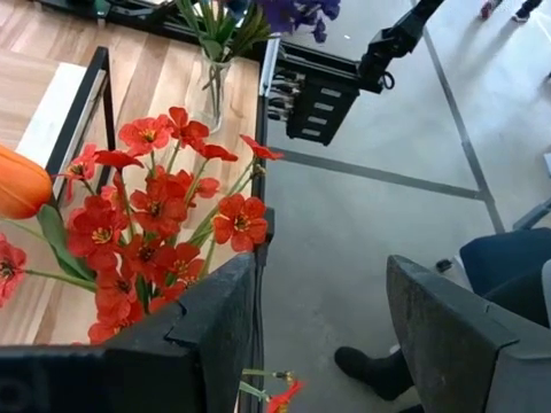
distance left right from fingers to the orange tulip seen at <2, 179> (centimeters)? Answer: left by 14.9 cm
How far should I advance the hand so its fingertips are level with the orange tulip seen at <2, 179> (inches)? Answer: approximately 2.9 in
